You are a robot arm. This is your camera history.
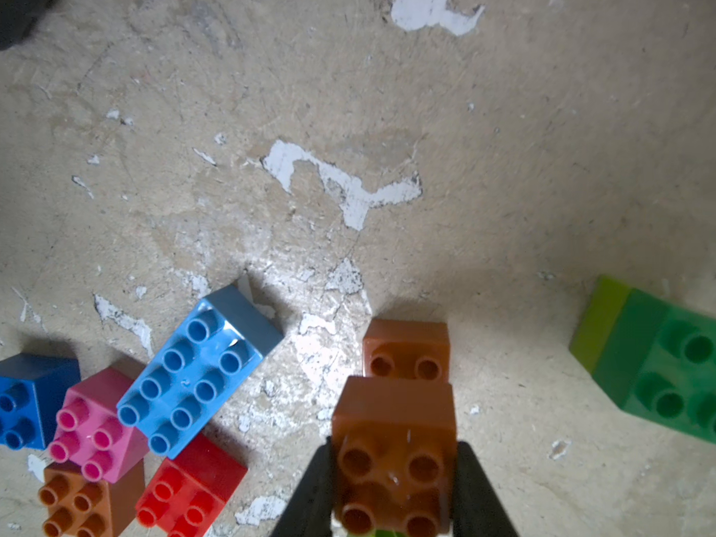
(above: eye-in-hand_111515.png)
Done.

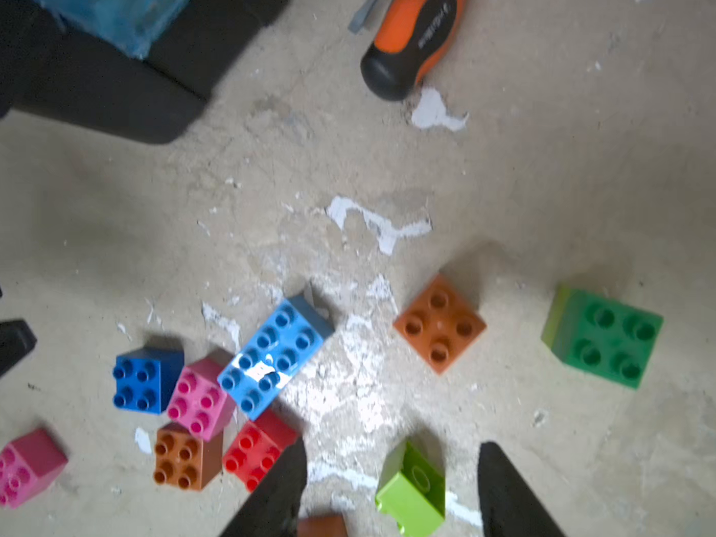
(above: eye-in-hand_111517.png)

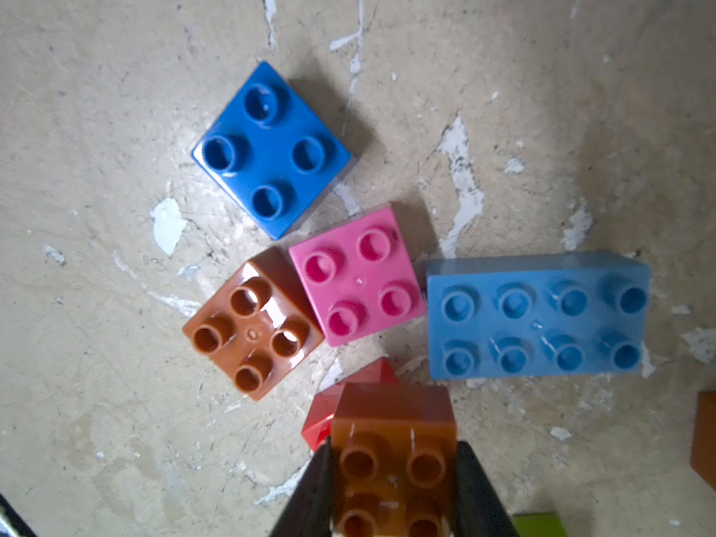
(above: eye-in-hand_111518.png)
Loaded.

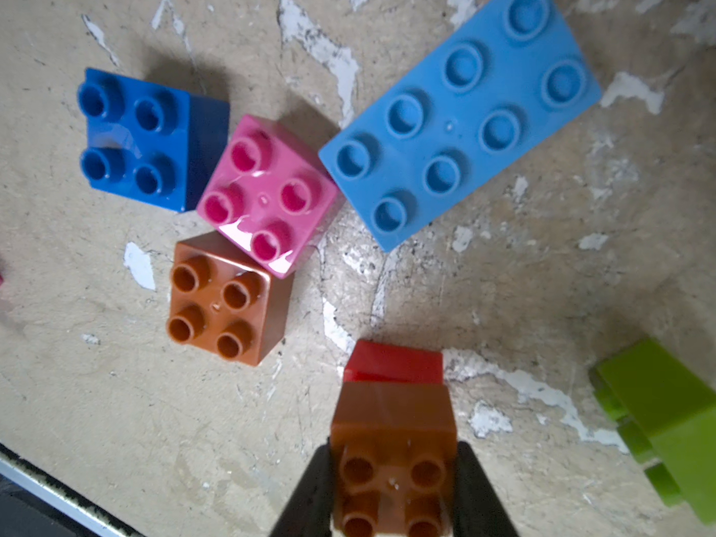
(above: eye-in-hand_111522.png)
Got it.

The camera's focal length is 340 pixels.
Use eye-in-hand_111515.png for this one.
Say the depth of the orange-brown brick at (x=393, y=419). About 8.7 centimeters
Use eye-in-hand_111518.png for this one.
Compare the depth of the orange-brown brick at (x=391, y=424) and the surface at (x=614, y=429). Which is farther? The surface at (x=614, y=429)
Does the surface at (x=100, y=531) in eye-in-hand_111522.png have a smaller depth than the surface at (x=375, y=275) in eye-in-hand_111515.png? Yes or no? No
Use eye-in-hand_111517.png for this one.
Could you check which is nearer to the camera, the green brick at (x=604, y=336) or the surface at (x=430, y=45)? The green brick at (x=604, y=336)
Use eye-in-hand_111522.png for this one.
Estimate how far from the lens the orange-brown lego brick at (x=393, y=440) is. About 8.4 centimeters
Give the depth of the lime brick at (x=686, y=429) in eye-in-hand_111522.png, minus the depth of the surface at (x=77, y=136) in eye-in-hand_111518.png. -4.2 centimeters
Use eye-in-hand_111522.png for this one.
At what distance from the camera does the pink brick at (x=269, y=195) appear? About 9.9 centimeters
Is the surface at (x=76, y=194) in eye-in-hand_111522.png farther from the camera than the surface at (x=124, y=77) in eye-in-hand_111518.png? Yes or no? Yes
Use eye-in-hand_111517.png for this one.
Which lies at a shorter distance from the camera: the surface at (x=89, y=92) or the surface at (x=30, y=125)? The surface at (x=89, y=92)
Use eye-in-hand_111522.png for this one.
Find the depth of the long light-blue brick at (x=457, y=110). About 8.2 centimeters
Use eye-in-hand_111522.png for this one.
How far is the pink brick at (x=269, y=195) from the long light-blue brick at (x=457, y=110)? About 5.4 centimeters
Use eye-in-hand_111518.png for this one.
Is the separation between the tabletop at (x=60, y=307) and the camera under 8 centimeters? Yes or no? No
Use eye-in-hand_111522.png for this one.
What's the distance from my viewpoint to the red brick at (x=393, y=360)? About 11.6 centimeters
